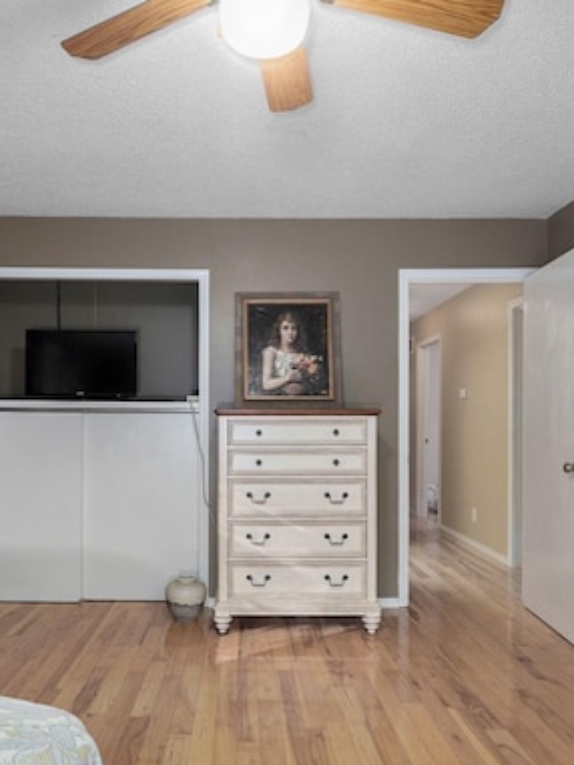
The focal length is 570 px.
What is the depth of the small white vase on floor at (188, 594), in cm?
328.1
